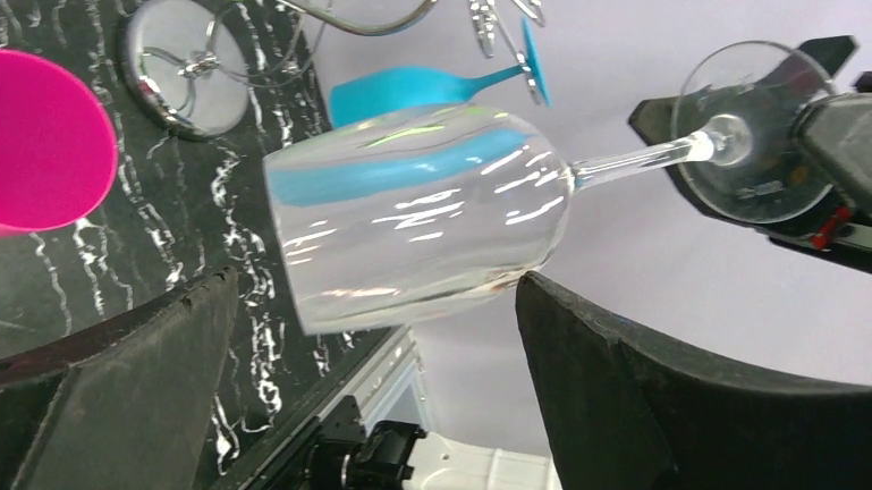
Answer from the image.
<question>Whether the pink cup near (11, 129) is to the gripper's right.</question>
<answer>nope</answer>
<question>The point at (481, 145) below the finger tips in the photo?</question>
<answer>Nope.</answer>
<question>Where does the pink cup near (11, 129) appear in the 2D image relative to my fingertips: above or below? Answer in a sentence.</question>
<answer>In the 2D image, the pink cup near (11, 129) is above the fingertips.</answer>
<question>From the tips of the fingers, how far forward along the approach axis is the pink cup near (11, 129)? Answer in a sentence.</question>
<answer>Ignoring sideways offset, the pink cup near (11, 129) is ahead of the fingertips along the tool axis by 0.125 m.</answer>
